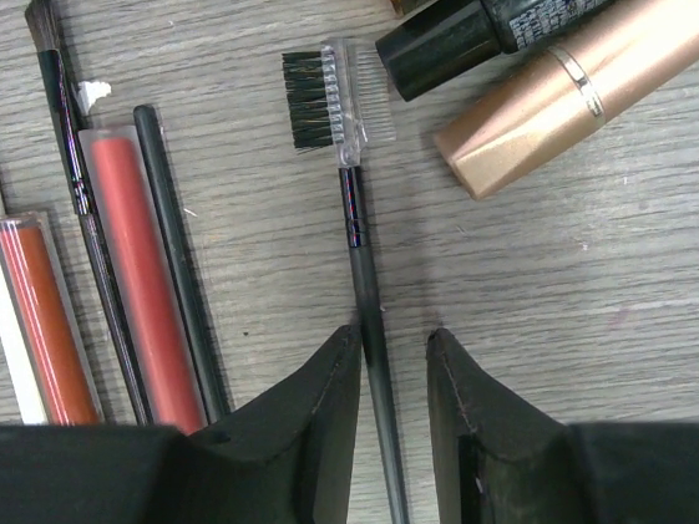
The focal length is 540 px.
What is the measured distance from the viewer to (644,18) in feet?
0.34

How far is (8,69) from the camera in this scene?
0.15m

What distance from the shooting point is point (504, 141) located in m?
0.11

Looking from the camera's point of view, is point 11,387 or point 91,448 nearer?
point 91,448

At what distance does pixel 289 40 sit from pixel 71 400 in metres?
0.12

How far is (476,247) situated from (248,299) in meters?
0.06

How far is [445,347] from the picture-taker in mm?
123

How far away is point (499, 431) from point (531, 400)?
8.0 cm

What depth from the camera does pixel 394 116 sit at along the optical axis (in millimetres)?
134

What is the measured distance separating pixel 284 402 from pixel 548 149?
0.07m

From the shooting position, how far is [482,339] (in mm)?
146

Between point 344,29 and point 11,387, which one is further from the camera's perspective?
point 11,387

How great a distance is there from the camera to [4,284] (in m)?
0.16

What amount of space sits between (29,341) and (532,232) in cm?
14.1

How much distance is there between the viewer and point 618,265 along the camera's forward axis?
5.32 inches

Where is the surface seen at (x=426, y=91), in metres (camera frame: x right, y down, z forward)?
(0.018, -0.039, 0.123)

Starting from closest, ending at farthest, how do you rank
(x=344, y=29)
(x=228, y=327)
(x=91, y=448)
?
(x=91, y=448) → (x=344, y=29) → (x=228, y=327)

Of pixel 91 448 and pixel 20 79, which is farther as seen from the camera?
pixel 20 79

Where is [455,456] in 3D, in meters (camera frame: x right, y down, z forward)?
(0.015, 0.027, 0.073)

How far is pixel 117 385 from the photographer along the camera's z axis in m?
0.17

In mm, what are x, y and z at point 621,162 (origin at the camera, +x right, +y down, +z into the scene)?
(68, -25, 128)

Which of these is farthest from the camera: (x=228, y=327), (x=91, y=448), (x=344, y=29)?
(x=228, y=327)

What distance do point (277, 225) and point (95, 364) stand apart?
72mm
